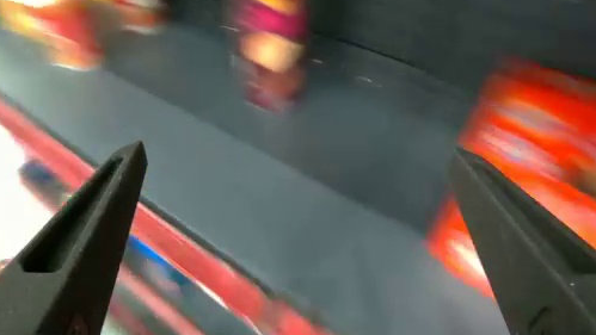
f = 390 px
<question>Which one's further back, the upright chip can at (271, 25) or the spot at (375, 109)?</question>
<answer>The spot at (375, 109)</answer>
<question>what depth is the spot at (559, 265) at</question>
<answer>8.0 cm</answer>
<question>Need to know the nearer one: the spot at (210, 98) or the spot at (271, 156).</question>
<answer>The spot at (271, 156)</answer>
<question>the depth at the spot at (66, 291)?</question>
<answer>6.9 cm</answer>
